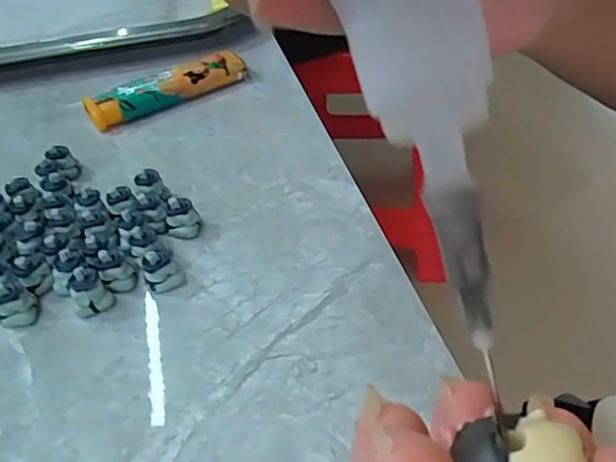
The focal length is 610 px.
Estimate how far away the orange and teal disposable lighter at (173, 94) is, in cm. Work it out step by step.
Edge pixels: (89, 117), (242, 60)
Actual size ~ 7.8 cm
Apparent size = sqrt((242 - 89)**2 + (117 - 60)**2) = 163 px
Distance = focal length * actual size / apparent size = 610 * 7.8 / 163 = 29.2 cm
